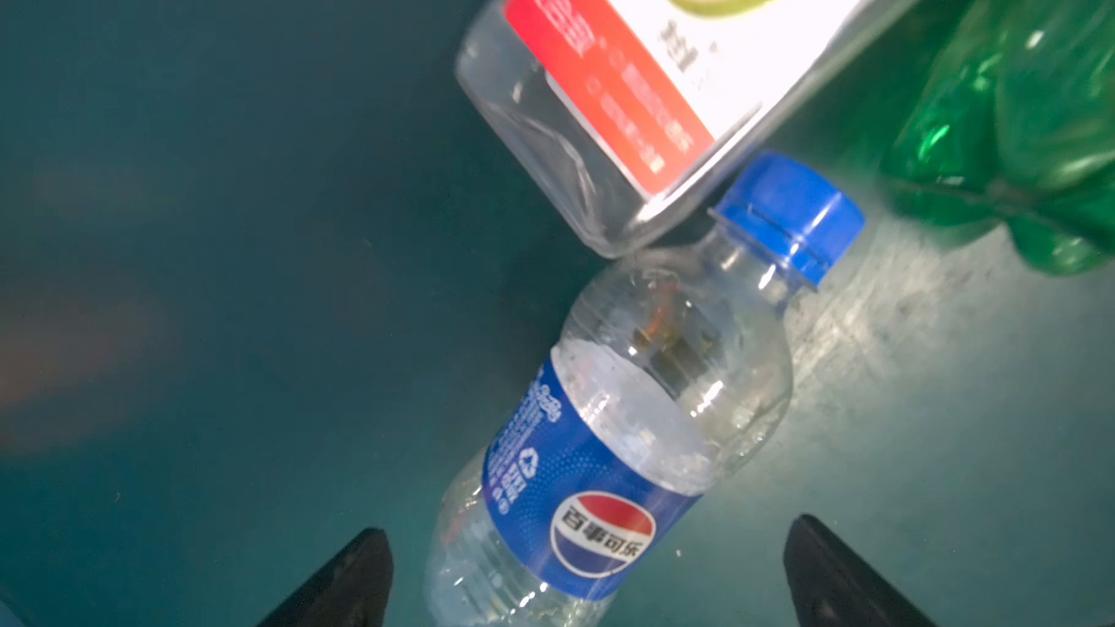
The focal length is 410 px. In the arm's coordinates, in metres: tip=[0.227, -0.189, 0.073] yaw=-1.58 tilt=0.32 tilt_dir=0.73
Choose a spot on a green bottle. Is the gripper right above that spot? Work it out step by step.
Green bottle: pixel (1035, 143)
Where the gripper would land: (586, 505)
Error right in the picture: about 0.090 m
Error up in the picture: about 0.079 m
Picture right, in the arm's axes = (cos(yaw), sin(yaw)) = (cos(-1.58), sin(-1.58)) = (-0.009, -1.000)
Picture up, in the arm's axes = (-sin(yaw), cos(yaw)) = (1.000, -0.009)
Move = error right * picture right + error up * picture up = 0.090 * (-0.009, -1.000) + 0.079 * (1.000, -0.009) = (0.078, -0.091) m
Target = tip + move = (0.227, -0.189) + (0.078, -0.091) = (0.305, -0.280) m
Length of the move = sqrt(0.078^2 + (-0.091)^2) = 0.120 m
Lined up (within 0.02 m)? 0.120 >= 0.02, so no
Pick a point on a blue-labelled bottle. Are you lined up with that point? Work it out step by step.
Blue-labelled bottle: pixel (655, 403)
Where the gripper would land: (586, 505)
Error right in the picture: about 0.016 m
Error up in the picture: about 0.023 m
Picture right, in the arm's axes = (cos(yaw), sin(yaw)) = (cos(-1.58), sin(-1.58)) = (-0.009, -1.000)
Picture up, in the arm's axes = (-sin(yaw), cos(yaw)) = (1.000, -0.009)
Move = error right * picture right + error up * picture up = 0.016 * (-0.009, -1.000) + 0.023 * (1.000, -0.009) = (0.023, -0.016) m
Target = tip + move = (0.227, -0.189) + (0.023, -0.016) = (0.250, -0.205) m
Length of the move = sqrt(0.023^2 + (-0.016)^2) = 0.028 m
Lined up (within 0.02 m)? 0.028 >= 0.02, so no
